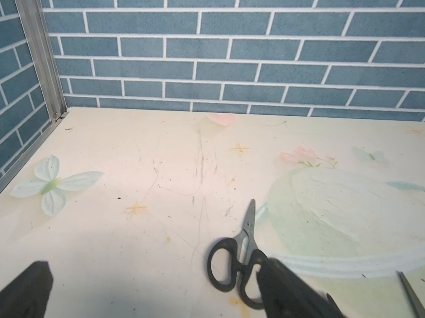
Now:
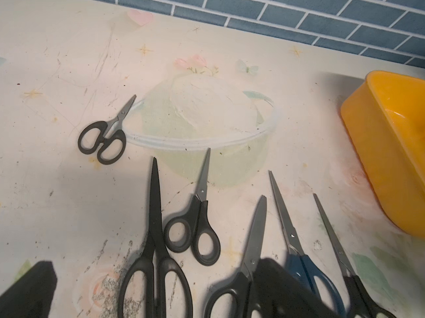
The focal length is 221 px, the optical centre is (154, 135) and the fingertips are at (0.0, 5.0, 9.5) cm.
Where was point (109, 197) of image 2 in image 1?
out of view
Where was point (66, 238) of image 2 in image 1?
out of view
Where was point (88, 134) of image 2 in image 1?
[215, 258]
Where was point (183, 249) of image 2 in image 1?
out of view
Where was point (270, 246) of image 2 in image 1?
out of view
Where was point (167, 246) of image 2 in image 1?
out of view
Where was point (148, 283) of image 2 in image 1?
out of view
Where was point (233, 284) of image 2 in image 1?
out of view
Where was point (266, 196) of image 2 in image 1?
out of view
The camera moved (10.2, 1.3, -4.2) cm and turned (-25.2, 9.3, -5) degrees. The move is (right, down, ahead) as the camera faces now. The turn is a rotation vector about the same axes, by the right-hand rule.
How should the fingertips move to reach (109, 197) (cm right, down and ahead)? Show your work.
Same point in image 1: out of view, so can't triangulate
Depth ≈ 25.3 cm
Right of the camera ≈ -5.1 cm
Down from the camera ≈ 6.6 cm
From the fingertips = (right, down, depth) - fingertips = (-5.1, 6.6, 25.3) - (0.0, 5.0, 9.5) = (-5.1, 1.6, 15.8) cm
If I closed now, would that point be between the fingertips? no
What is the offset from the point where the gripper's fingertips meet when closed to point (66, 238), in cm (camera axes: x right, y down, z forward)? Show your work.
Same point in image 1: out of view, so can't triangulate
Depth ≈ 22.5 cm
Right of the camera ≈ -9.0 cm
Down from the camera ≈ 9.8 cm
From the fingertips = (right, down, depth) - fingertips = (-9.0, 9.8, 22.5) - (0.0, 5.0, 9.5) = (-9.0, 4.8, 13.0) cm
If I closed now, would that point be between the fingertips? no
